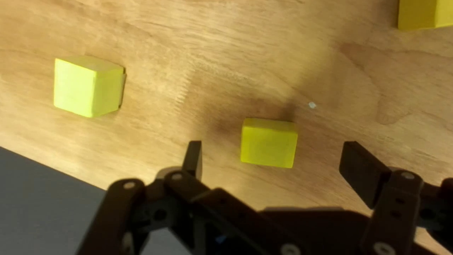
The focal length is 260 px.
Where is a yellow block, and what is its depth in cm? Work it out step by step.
Position in the image: (269, 145)
Opposite edges: (241, 139), (296, 146)
Size in pixels = √((296 − 241)² + (146 − 139)²) = 55 px
True size ≈ 3.7 cm
Distance = focal length × true size / size in pixels = 260 × 3.7 / 55 = 17.5 cm
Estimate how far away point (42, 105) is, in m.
0.212
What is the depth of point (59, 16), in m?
0.182
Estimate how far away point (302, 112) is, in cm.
18.5
